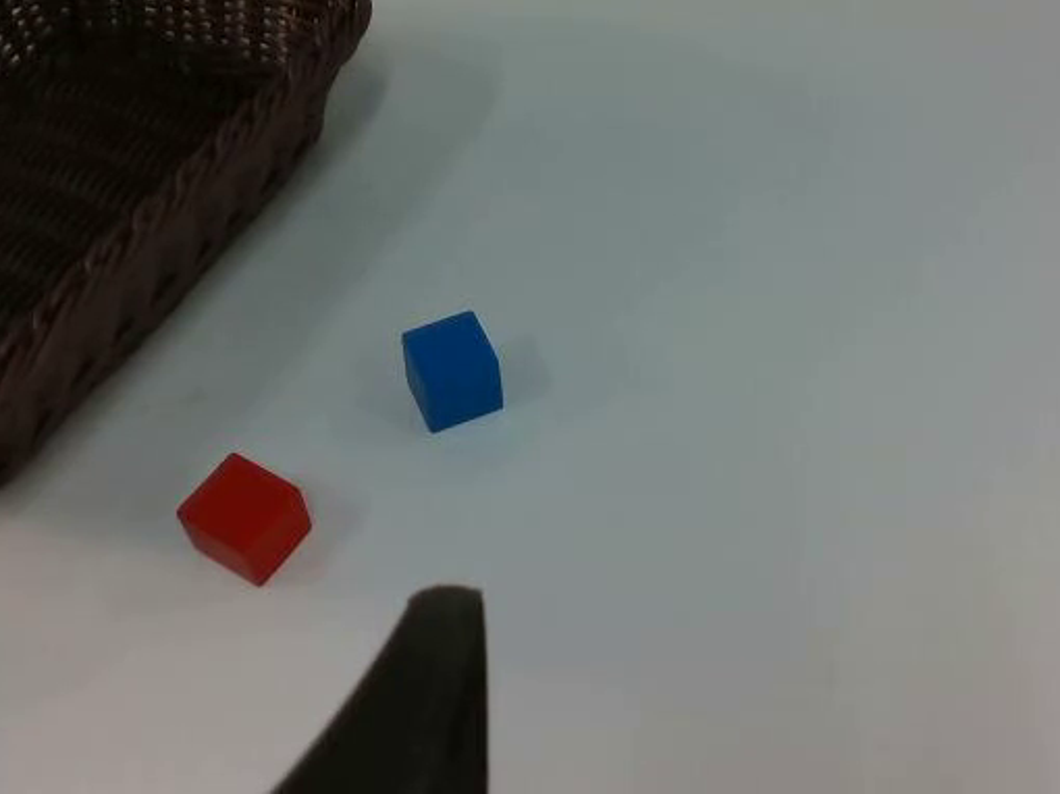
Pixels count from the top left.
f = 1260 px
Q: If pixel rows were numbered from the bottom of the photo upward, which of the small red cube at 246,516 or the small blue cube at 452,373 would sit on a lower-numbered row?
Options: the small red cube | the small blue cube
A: the small red cube
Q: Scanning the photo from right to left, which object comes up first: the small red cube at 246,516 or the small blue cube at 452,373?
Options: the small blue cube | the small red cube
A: the small blue cube
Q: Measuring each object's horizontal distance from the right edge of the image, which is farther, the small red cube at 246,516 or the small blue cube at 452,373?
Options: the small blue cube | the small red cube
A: the small red cube
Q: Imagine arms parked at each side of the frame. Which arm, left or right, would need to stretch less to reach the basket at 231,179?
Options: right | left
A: left
